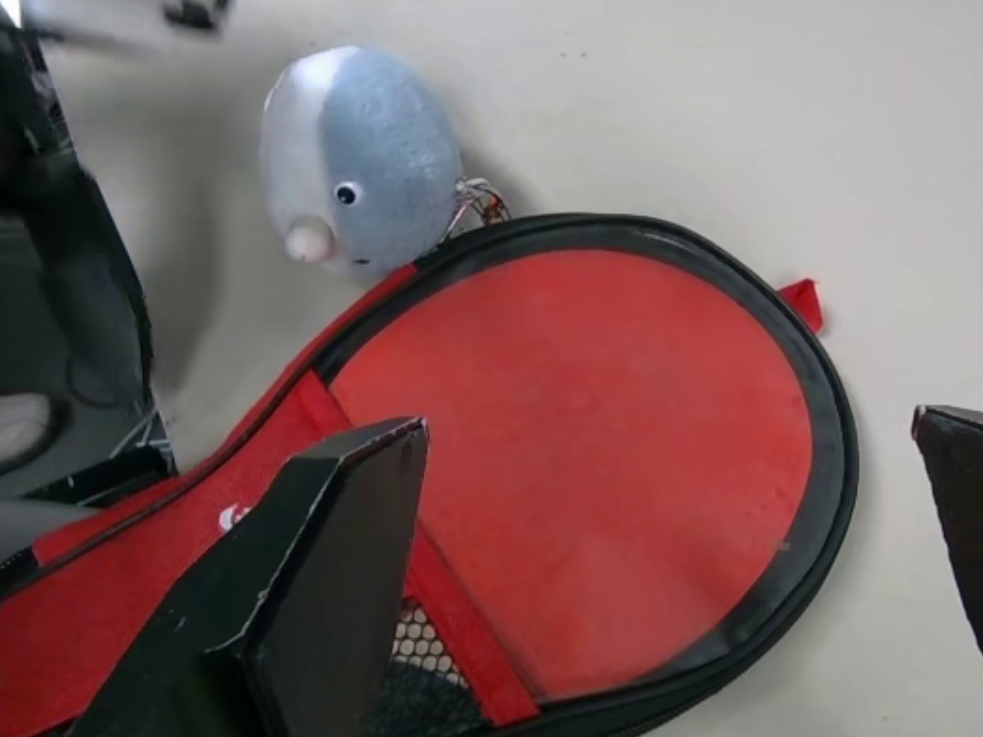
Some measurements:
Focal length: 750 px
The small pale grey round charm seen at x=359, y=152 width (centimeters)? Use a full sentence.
The estimated width of the small pale grey round charm seen at x=359, y=152 is 6.9 centimeters.
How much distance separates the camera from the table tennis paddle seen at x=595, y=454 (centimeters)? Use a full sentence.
In camera coordinates, the table tennis paddle seen at x=595, y=454 has a depth of 23.5 centimeters.
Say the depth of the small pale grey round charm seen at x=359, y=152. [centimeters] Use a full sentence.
From where the picture was taken, the small pale grey round charm seen at x=359, y=152 is about 23.5 centimeters away.
